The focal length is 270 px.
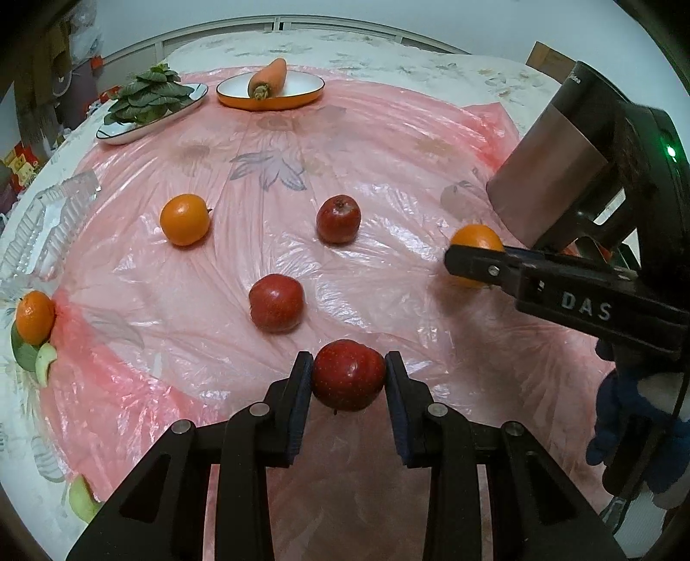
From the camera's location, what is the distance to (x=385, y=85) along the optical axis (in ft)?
1.17

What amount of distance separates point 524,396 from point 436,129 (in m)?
0.35

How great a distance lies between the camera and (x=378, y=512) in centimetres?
10.1

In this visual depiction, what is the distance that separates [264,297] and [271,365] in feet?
0.12

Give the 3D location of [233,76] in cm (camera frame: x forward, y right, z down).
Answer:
(32.5, -20.3, -38.7)

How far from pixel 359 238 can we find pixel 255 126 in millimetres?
198

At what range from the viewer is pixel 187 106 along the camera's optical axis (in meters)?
0.24

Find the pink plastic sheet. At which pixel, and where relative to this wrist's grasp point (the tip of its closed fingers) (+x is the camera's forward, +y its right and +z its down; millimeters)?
(345,143), offset (122, -1, -194)

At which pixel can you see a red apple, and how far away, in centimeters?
(348, 374), 10.0 centimeters

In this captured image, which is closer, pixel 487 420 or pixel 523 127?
pixel 487 420

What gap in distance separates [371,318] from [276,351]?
2.33 inches

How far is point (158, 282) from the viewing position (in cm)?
14.5

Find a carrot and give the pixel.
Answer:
(268,80)

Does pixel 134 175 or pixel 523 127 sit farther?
pixel 523 127

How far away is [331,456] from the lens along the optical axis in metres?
0.12

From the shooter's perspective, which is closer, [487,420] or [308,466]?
[308,466]

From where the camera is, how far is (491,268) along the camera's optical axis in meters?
0.12

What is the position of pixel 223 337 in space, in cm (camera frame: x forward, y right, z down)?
(13.8, -7.1, 2.6)

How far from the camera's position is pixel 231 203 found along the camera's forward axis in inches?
7.32

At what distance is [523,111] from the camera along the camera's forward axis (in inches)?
21.89
